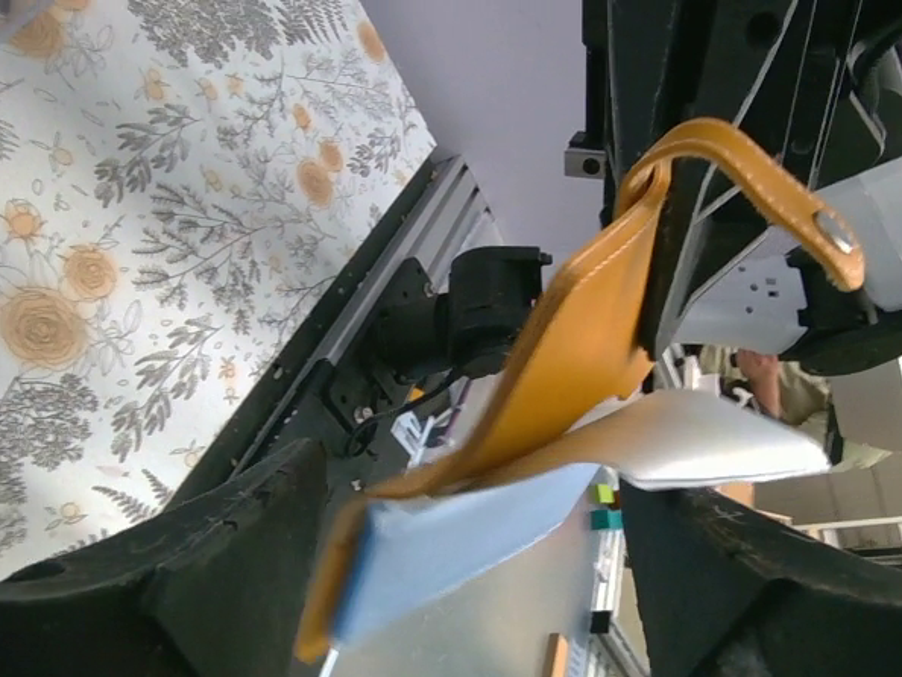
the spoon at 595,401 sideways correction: No spoon in view
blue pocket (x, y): 453,547
